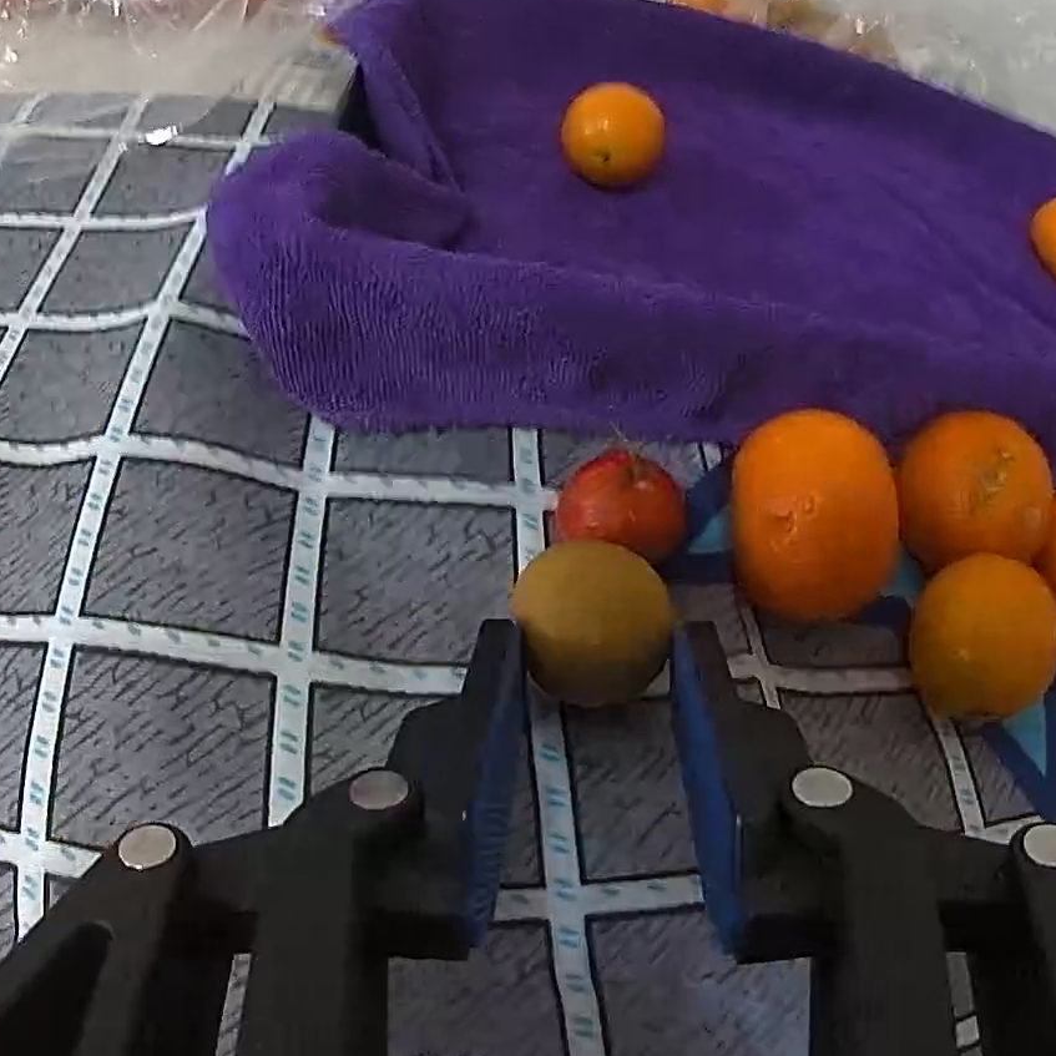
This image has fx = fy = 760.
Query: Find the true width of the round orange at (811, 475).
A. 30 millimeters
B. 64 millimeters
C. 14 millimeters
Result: A. 30 millimeters
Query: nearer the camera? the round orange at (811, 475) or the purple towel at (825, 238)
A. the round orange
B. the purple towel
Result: A. the round orange
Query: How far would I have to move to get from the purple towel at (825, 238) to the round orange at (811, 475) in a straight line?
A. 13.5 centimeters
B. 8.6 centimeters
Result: A. 13.5 centimeters
